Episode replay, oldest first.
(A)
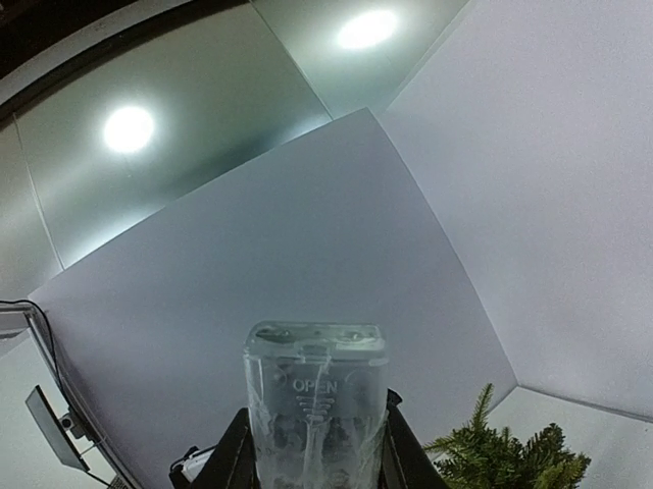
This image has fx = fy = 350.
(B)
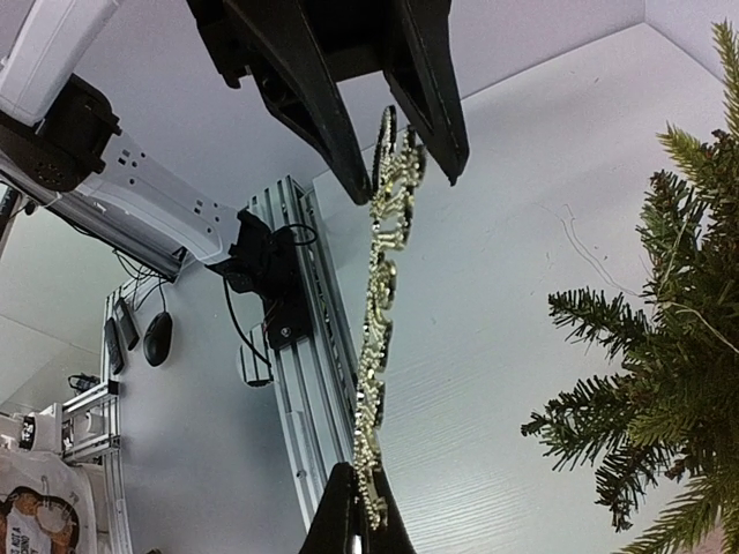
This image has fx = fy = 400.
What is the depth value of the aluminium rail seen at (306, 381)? 20.2 inches.
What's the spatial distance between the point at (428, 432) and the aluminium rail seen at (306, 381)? 7.0 inches.
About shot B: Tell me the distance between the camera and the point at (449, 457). 15.8 inches.
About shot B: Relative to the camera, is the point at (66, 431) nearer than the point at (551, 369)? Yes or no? No.
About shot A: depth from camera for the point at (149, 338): 28.9 inches.
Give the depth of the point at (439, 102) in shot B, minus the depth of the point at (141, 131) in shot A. -40.2 inches.
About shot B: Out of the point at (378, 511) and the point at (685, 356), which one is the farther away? The point at (685, 356).
